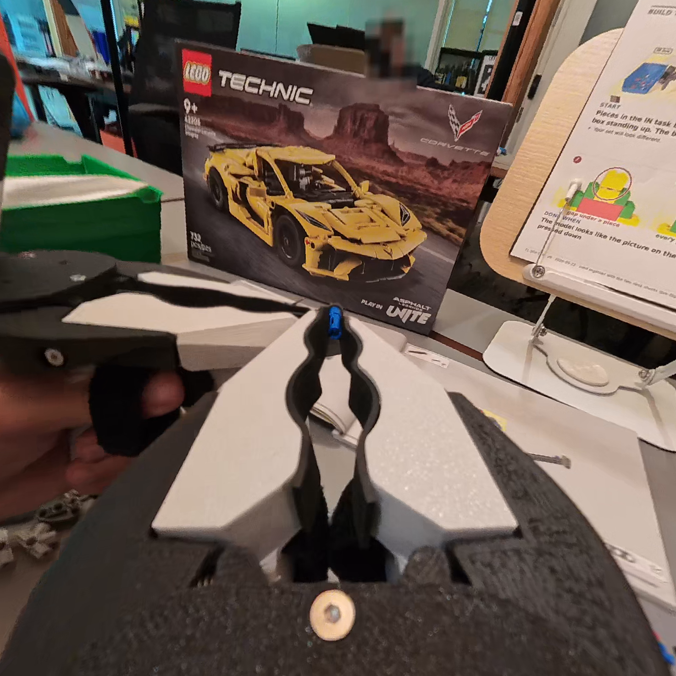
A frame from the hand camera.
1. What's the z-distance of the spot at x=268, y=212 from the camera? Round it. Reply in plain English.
I'd estimate 50 cm.
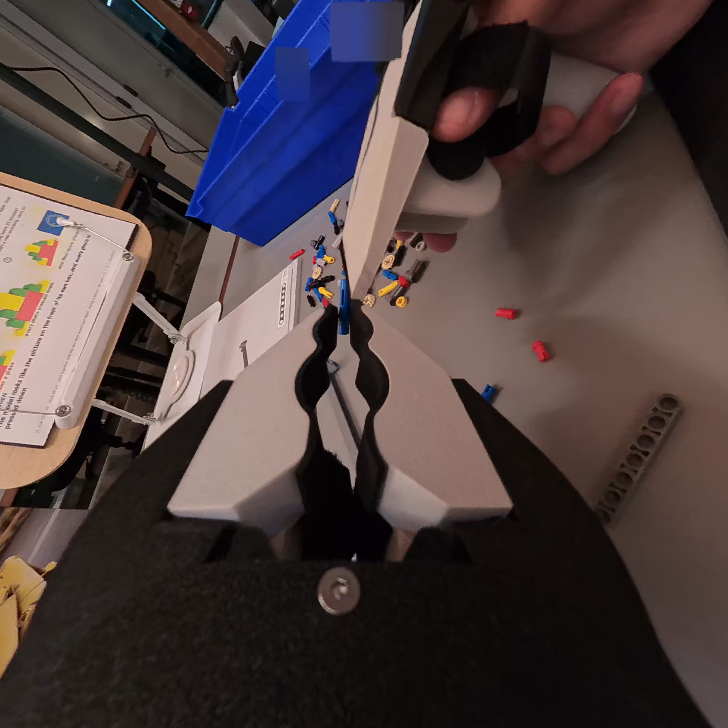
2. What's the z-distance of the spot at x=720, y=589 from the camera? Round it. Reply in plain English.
I'd estimate 12 cm.
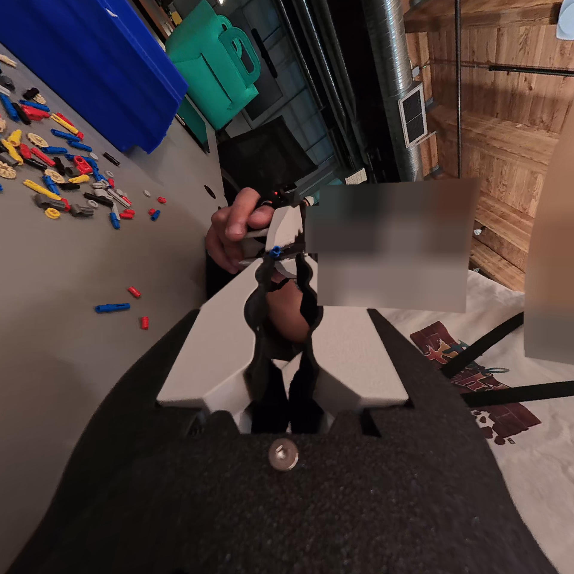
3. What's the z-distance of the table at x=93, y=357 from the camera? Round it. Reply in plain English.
I'd estimate 15 cm.
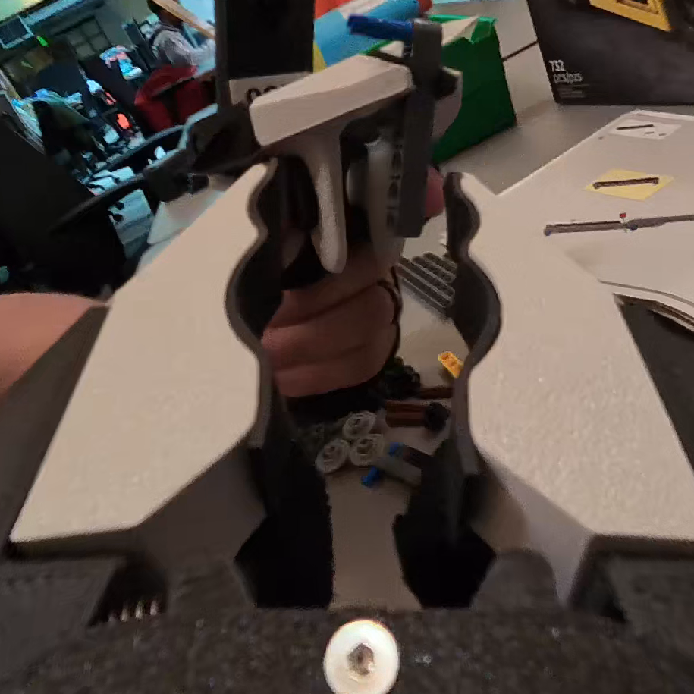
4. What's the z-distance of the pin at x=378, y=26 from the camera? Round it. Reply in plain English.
I'd estimate 14 cm.
